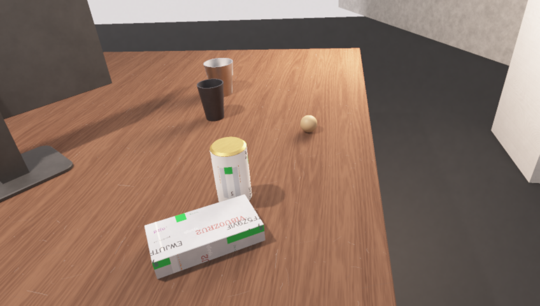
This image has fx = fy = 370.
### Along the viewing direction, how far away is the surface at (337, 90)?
Looks like 115.4 centimetres.

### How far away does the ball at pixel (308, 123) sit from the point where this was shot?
The depth is 90.5 centimetres.

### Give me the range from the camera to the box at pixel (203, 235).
Roughly 58.4 centimetres.

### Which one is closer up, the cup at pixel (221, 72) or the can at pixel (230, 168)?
Looks like the can.

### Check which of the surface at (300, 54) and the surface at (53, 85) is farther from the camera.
I think the surface at (300, 54).

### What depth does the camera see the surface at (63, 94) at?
I'd say 86.0 centimetres.

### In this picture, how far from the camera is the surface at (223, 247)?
The surface at (223, 247) sits about 58.6 centimetres away.

